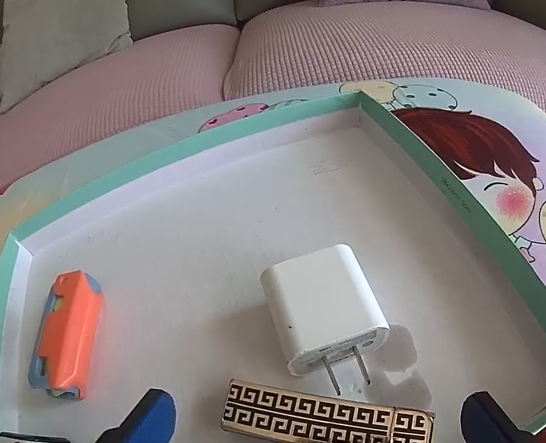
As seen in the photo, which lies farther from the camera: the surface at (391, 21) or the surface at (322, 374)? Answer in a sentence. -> Checking the surface at (391, 21) against the surface at (322, 374), the farther from the camera turns out to be the surface at (391, 21).
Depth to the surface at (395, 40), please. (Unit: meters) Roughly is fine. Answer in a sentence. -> The surface at (395, 40) appears at a camera distance of 0.40 meters.
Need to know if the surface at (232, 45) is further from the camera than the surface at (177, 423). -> Yes.
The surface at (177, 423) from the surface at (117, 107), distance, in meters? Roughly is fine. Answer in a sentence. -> The surface at (117, 107) lies at a distance from the surface at (177, 423) of about 0.42 meters.
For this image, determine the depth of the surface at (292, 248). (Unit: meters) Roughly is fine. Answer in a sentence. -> The surface at (292, 248) has a depth from the camera of 0.18 meters.
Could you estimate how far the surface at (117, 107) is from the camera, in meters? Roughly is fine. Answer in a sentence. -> The camera sees the surface at (117, 107) at a depth of 0.42 meters.
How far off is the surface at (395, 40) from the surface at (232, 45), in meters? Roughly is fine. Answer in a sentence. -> As the crow flies, the surface at (232, 45) to the surface at (395, 40) is 0.37 meters.
